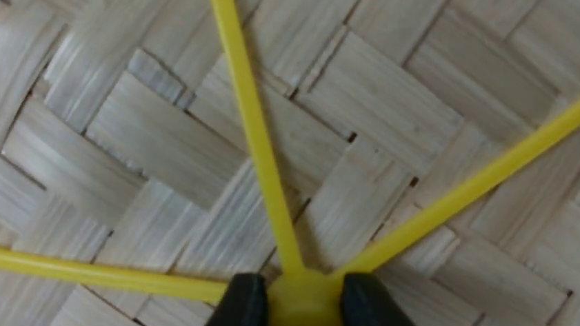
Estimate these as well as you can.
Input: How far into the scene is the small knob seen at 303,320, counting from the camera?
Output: The camera is 10.8 centimeters from the small knob seen at 303,320.
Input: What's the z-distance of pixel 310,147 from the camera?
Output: Somewhere near 12.1 centimeters.
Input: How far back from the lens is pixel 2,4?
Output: Close to 11.6 centimeters.
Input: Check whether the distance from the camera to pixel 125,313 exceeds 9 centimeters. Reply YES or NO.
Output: YES.
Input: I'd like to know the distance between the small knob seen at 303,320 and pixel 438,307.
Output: roughly 3.2 centimeters
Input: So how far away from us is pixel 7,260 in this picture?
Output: 12.2 centimeters from the camera.
